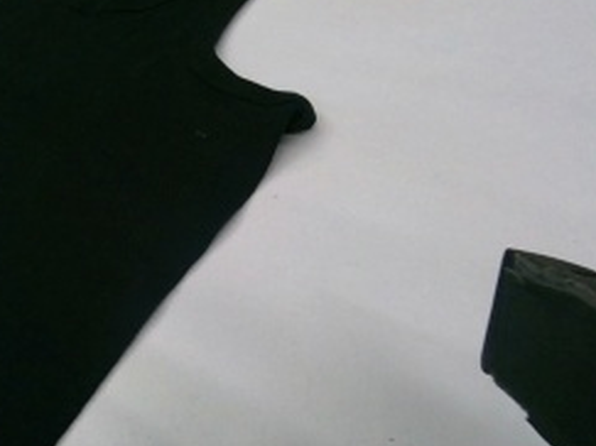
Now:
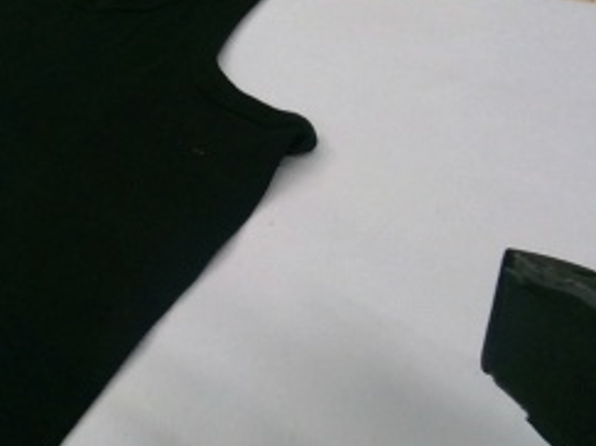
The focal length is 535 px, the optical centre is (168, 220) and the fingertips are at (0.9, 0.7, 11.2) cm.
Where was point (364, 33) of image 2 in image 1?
[356, 16]
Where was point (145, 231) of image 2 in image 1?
[150, 214]
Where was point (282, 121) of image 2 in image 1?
[280, 100]
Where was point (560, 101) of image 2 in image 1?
[553, 67]
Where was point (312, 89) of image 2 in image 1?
[309, 70]
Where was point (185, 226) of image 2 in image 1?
[189, 206]
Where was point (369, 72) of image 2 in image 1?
[363, 51]
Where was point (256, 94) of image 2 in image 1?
[254, 78]
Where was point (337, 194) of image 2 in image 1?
[337, 167]
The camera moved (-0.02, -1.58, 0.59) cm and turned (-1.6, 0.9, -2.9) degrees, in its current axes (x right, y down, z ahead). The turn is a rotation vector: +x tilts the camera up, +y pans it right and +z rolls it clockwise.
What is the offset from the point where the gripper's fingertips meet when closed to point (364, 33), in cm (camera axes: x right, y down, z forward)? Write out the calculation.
Match in image 1: (356, 16)
Lens distortion: small
Without the rotation = (356, 16) rotated by (1.6, -0.9, 2.9) degrees = (359, 10)
Shift in y = 10 - 33 = -23 px
Pixels from centre = 10 - 220 = -210 px
Depth = (focal length * move down - pixels from centre * move ahead) / shift = (535 * (-1.58) - (-210) * 0.59) / (-23) = (-845.3 - (-123.9)) / (-23) = -721.4 / (-23) = 31.4 cm
Right of the camera = (x - centre x) * depth / focal length = (364 - 168) * 31.4 / 535 = 11.5 cm
Down from the camera = (y - centre y) * depth / focal length = (33 - 220) * 31.4 / 535 = -11.0 cm
Offset = (right, down, depth) - fingertips = (11.5, -11.0, 31.4) - (0.9, 0.7, 11.2) = (10.6, -11.7, 20.2) cm
Between the fingers? no
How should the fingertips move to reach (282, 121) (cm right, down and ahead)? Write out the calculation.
Match in image 1: (280, 100)
Lens distortion: small
Without the rotation = (280, 100) rotated by (1.6, -0.9, 2.9) degrees = (278, 90)
Shift in y = 90 - 121 = -31 px
Pixels from centre = 90 - 220 = -130 px
Depth = (focal length * move down - pixels from centre * move ahead) / shift = (535 * (-1.58) - (-130) * 0.59) / (-31) = (-845.3 - (-76.7)) / (-31) = -768.6 / (-31) = 24.8 cm
Right of the camera = (x - centre x) * depth / focal length = (282 - 168) * 24.8 / 535 = 5.3 cm
Down from the camera = (y - centre y) * depth / focal length = (121 - 220) * 24.8 / 535 = -4.6 cm
Offset = (right, down, depth) - fingertips = (5.3, -4.6, 24.8) - (0.9, 0.7, 11.2) = (4.4, -5.3, 13.6) cm
Between the fingers? no
